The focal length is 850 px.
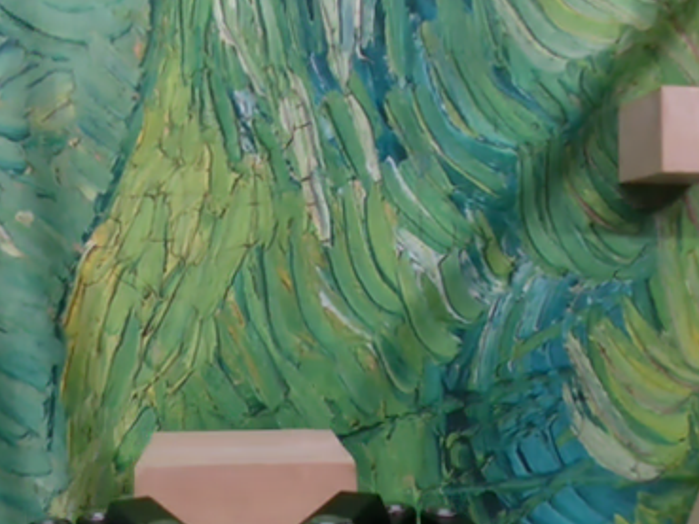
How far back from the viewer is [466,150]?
0.33 meters

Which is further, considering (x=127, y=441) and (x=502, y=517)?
(x=502, y=517)

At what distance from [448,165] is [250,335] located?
0.10m

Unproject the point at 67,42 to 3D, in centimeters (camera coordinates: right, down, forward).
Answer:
(-10.2, -7.9, 30.1)

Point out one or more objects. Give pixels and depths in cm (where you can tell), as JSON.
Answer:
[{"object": "held block", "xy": [245, 479]}, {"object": "green cloth", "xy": [215, 222], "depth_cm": 31.0}]

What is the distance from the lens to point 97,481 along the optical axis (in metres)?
0.29

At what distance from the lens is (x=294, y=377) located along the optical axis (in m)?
0.31

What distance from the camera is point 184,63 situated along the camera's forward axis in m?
0.31

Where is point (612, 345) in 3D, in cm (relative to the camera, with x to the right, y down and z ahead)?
(10.0, 3.2, 34.0)

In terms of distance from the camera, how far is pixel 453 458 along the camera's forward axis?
0.32m

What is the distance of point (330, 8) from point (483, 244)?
10.6 centimetres

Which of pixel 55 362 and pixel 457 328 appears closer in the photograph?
pixel 55 362

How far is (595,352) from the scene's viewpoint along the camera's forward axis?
33.8 centimetres

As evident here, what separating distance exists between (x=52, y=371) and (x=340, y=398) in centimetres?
10.4

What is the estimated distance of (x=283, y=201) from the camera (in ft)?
1.04

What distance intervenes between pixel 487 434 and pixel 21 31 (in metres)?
0.23

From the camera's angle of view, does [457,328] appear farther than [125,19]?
Yes

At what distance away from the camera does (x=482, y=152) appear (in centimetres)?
33.1
